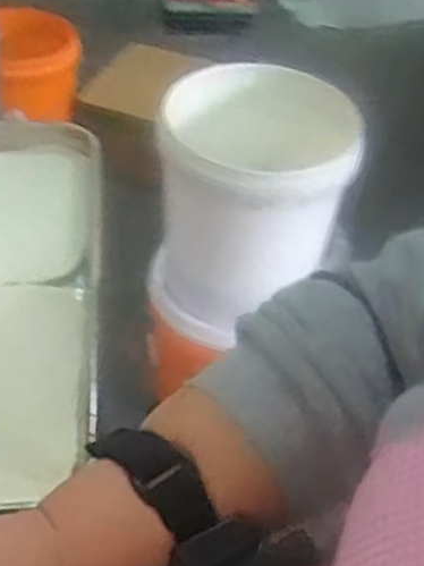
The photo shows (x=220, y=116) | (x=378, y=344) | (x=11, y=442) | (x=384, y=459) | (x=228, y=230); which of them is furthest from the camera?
(x=220, y=116)

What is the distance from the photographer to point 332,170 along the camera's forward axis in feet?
3.976

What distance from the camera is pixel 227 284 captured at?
131.1cm

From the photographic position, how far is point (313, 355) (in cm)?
35.5

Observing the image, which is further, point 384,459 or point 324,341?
point 324,341

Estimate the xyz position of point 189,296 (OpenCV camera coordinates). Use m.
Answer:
(-0.038, 0.023, 1.330)

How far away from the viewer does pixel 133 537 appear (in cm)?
31.1

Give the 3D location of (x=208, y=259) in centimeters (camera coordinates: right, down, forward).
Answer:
(-0.7, -4.0, 128.7)

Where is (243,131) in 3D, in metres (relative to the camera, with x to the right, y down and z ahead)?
(0.057, -0.278, 1.423)

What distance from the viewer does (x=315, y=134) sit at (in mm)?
1417

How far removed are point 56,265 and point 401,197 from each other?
2.513 feet

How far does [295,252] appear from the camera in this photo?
129.7 centimetres

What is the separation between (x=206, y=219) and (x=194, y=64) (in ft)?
4.044

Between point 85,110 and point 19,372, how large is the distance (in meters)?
1.578

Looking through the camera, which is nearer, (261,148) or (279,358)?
(279,358)

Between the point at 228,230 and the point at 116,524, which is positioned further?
the point at 228,230

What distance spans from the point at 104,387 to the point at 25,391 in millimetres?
1093

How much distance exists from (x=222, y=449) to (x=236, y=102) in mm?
1090

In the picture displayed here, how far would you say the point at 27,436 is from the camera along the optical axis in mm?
516

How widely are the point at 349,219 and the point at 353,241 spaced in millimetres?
41

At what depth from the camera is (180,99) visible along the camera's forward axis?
1.361 meters

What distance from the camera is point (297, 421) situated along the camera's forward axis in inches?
13.51

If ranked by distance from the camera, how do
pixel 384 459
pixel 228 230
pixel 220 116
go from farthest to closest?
pixel 220 116 → pixel 228 230 → pixel 384 459
